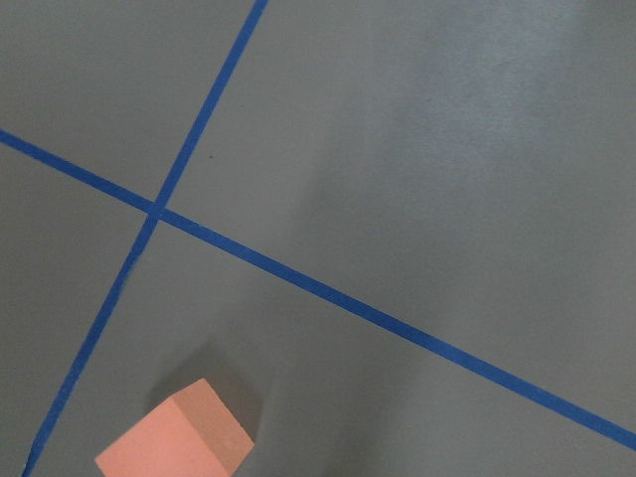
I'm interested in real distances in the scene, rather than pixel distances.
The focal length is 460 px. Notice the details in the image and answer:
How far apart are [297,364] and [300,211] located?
0.372ft

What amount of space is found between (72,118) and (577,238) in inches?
15.91

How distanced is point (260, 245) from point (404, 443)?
17.5 cm

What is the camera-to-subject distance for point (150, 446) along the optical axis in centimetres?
27.5

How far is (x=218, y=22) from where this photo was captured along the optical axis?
375 mm

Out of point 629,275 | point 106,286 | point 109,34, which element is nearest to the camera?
point 629,275

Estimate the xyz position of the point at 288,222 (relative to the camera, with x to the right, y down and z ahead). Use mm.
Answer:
(-22, -11, 348)

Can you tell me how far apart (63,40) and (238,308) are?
275 millimetres

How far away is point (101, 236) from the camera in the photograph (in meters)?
0.363

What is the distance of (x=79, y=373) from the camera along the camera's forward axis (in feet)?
1.153

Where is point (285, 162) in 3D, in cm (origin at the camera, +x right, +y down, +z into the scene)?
(-2.5, -5.7, 35.4)

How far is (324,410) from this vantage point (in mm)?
329

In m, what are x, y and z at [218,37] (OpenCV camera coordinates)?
(-0.082, -0.163, 0.373)

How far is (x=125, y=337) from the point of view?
35.1 cm

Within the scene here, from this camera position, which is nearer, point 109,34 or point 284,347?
point 284,347

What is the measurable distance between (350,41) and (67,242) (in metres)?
0.276

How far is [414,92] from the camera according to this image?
13.80 inches

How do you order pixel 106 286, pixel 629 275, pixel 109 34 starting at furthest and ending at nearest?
pixel 109 34 > pixel 106 286 > pixel 629 275

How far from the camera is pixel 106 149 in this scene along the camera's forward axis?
0.372 m

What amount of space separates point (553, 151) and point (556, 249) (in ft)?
0.237

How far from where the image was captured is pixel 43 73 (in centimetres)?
38.7

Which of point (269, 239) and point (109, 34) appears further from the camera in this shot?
point (109, 34)
